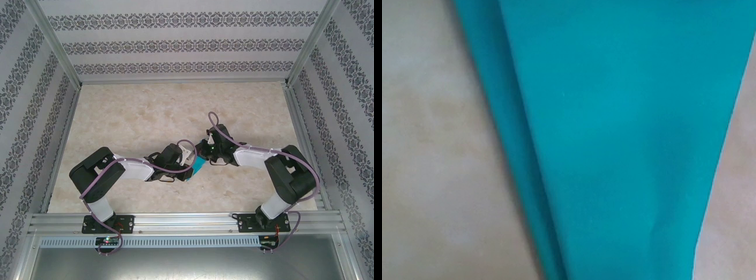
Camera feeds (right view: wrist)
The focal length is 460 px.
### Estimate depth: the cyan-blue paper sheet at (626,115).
Around 9.9 centimetres.

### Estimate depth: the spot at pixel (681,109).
Around 10.6 centimetres.

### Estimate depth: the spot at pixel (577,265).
Around 9.1 centimetres.

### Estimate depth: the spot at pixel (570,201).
Around 9.3 centimetres.

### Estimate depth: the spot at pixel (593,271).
Around 9.1 centimetres.

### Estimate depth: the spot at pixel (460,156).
Around 9.0 centimetres.

